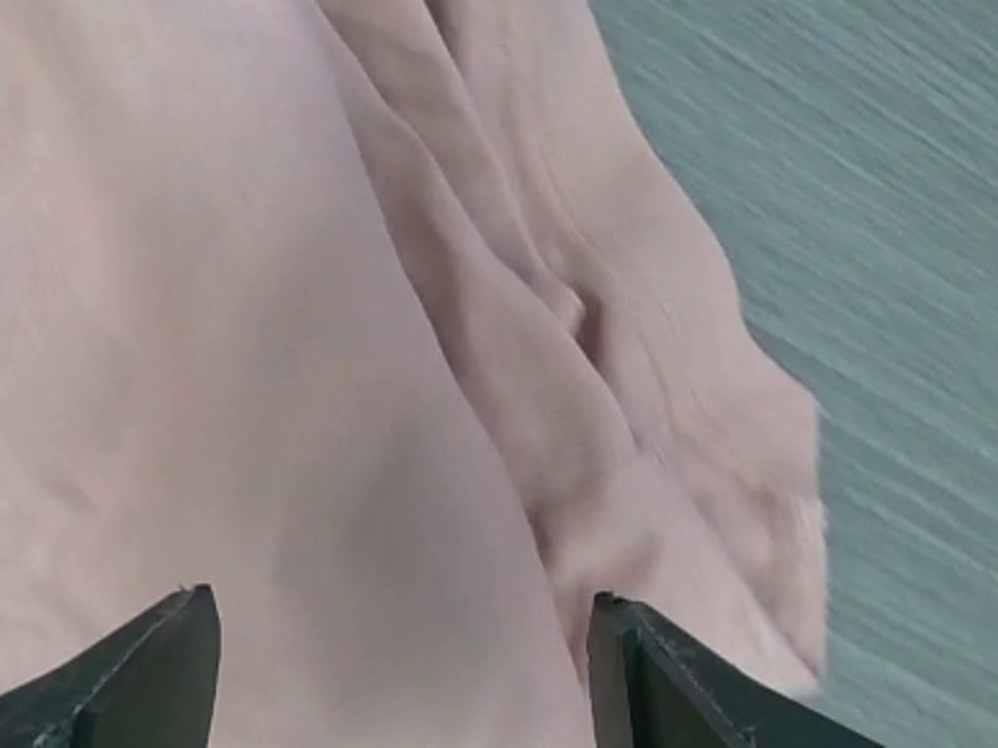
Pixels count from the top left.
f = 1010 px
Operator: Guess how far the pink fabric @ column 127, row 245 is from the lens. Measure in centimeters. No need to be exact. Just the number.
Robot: 18
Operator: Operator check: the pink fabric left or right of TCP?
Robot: left
